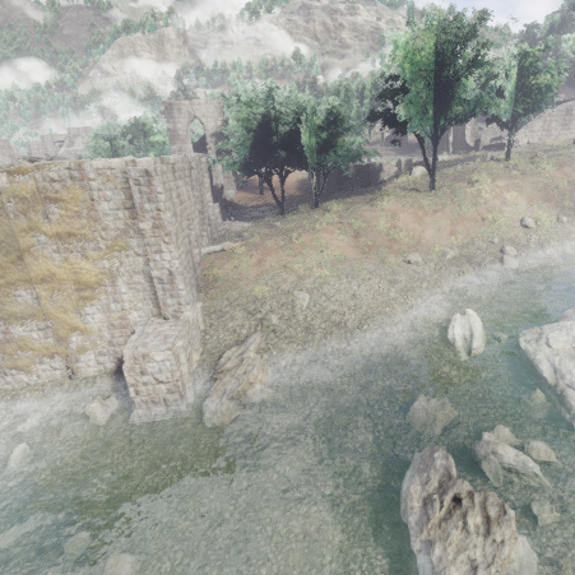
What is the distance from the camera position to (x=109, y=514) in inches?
551

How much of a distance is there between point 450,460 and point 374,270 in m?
15.6

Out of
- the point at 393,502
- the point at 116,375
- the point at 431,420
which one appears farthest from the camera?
the point at 116,375

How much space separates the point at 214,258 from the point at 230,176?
23.8 m

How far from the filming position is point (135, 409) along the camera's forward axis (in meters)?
17.7

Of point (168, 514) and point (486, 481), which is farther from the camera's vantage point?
point (168, 514)

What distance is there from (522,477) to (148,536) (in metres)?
11.8

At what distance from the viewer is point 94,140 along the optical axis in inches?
1742

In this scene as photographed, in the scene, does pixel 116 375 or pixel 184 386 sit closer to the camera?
pixel 184 386

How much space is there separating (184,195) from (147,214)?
5.80m

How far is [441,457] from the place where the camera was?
37.4 feet

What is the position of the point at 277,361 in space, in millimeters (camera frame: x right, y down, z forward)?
(-406, 3522, 19288)

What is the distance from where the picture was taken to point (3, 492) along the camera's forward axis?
622 inches

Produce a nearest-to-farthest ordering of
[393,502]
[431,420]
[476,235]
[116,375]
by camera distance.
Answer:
1. [393,502]
2. [431,420]
3. [116,375]
4. [476,235]

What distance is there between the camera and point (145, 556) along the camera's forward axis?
1225 cm

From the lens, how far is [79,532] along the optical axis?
13137mm

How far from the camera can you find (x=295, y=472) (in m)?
13.8

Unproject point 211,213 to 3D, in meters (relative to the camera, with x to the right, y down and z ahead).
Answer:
(-5.87, -5.78, 33.70)

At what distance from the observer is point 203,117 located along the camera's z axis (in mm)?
45988

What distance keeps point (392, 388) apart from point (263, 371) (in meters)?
5.60

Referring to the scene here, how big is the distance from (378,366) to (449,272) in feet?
35.4

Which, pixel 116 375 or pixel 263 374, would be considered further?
pixel 116 375

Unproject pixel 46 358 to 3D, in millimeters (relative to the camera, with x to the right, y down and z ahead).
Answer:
(-11133, 3411, 20441)
